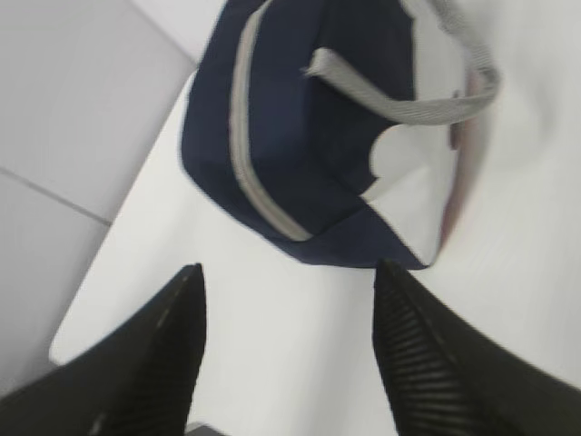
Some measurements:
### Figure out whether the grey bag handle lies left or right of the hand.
Right.

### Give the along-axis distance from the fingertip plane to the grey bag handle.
16.1 centimetres.

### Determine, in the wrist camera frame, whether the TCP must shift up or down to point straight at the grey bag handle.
Up.

